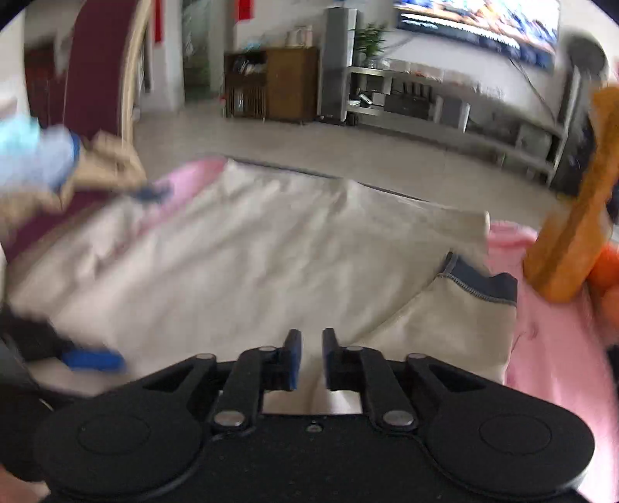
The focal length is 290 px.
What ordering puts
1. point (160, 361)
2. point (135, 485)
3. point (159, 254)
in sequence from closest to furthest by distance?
point (135, 485) → point (160, 361) → point (159, 254)

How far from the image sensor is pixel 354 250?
1.232ft

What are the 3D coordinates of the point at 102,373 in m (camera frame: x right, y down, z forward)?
(-0.228, 0.113, 0.231)

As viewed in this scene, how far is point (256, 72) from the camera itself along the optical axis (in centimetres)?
193.8

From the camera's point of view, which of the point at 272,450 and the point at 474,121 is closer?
the point at 272,450

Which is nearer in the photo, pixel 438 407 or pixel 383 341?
pixel 438 407

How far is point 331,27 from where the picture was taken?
1.637 m

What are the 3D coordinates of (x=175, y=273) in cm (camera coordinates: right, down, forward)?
(-19.2, 0.7, 36.2)

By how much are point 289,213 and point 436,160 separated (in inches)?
73.54

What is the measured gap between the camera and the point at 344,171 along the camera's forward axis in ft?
5.754

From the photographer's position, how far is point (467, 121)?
179.1 centimetres

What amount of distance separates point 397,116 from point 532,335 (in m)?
1.975

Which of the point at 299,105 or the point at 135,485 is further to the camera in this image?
the point at 299,105

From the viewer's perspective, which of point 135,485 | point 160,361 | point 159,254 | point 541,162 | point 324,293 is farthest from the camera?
point 541,162

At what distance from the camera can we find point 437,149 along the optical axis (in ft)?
6.667

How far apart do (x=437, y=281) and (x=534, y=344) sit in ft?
0.458

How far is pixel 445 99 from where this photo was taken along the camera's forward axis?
1.712m

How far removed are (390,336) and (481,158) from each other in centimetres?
224.8

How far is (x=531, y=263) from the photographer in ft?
0.960

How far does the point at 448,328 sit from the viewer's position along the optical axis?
266 millimetres

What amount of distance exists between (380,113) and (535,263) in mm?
1957

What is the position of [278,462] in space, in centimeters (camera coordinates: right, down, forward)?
(-0.7, 3.6, 4.4)

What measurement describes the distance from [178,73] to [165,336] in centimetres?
349.2
